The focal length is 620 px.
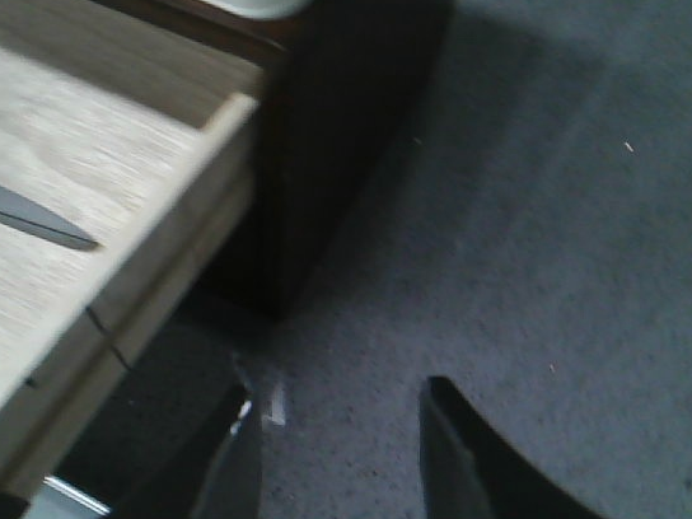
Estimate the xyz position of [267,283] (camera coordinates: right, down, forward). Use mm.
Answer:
(-42, 13, 333)

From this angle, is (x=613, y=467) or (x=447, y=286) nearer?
(x=613, y=467)

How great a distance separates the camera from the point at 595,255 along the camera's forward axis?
420mm

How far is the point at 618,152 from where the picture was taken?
1.552 ft

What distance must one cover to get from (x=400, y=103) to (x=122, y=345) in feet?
0.882

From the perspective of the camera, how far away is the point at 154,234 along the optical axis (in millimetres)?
209

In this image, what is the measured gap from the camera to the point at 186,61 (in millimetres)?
262

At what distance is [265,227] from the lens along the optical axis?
28.4 centimetres

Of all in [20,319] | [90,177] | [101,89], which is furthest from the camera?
[101,89]

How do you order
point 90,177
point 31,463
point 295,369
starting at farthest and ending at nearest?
1. point 295,369
2. point 90,177
3. point 31,463

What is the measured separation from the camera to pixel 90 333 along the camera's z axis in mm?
197

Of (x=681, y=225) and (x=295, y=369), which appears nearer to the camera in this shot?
(x=295, y=369)

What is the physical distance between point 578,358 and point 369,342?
0.125m

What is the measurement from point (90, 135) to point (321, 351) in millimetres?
172

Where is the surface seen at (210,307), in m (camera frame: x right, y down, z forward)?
(-0.082, 0.029, 0.375)

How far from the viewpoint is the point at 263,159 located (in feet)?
0.817

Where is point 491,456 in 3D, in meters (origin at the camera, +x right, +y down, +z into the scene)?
(0.020, 0.027, 0.086)

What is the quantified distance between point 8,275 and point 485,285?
10.68 inches

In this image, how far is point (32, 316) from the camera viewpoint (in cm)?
23.0

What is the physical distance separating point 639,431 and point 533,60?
31.1 centimetres

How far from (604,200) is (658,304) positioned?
0.085m

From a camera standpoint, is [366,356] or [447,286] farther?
[447,286]

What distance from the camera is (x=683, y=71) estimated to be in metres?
0.528
